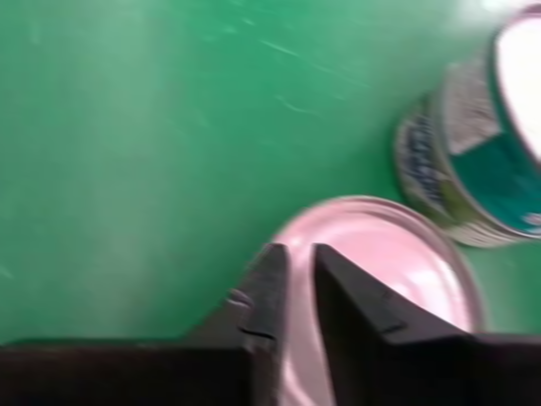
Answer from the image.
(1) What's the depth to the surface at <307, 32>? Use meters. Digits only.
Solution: 0.18
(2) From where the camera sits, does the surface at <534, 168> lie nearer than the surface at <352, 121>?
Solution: yes
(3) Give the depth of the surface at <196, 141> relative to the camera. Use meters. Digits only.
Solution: 0.15
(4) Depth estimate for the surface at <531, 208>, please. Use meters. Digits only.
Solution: 0.13
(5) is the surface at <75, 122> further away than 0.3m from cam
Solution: no
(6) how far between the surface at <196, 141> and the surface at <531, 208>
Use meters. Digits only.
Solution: 0.13
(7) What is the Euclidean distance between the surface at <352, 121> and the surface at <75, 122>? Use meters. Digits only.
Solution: 0.12
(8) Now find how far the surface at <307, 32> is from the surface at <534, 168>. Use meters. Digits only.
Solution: 0.12
